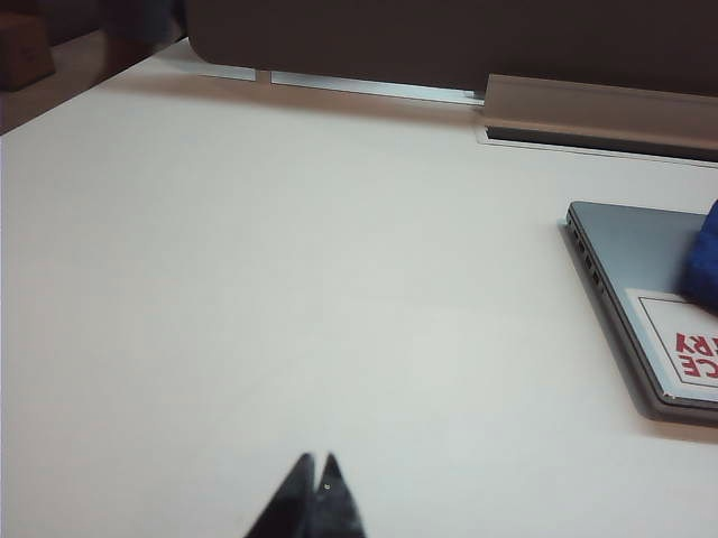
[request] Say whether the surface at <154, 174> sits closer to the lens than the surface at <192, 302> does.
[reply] no
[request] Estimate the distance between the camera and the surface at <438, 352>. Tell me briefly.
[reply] Its depth is about 0.311 m.
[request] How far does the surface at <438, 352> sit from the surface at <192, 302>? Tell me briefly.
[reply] The distance is about 0.161 m.
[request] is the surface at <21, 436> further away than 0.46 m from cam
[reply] no
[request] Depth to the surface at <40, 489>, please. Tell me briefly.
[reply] Approximately 0.221 m.
